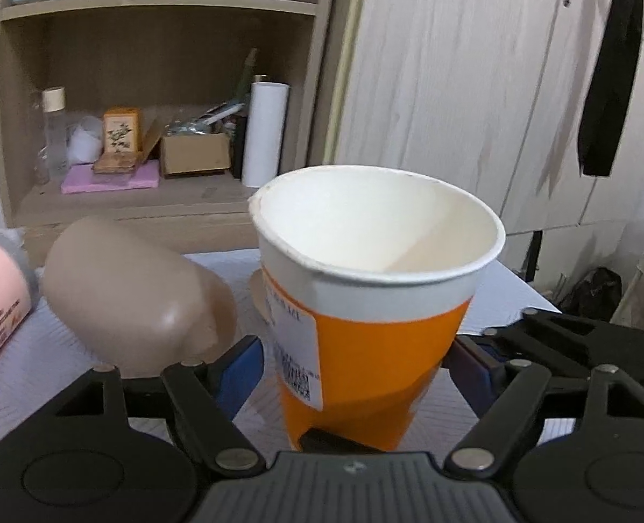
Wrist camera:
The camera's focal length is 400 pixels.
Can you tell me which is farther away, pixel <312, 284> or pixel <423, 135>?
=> The farther one is pixel <423, 135>.
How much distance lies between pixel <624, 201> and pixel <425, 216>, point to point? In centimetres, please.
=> The distance is about 122.8 cm.
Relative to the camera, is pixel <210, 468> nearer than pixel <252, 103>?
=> Yes.
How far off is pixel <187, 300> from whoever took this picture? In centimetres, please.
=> It's 17.9 cm away.
